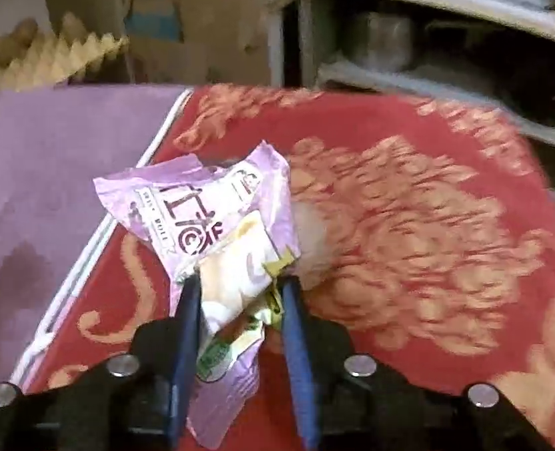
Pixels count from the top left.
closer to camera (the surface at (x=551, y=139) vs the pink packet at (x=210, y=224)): the pink packet at (x=210, y=224)
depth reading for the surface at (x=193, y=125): 36.2 cm
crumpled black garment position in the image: not in view
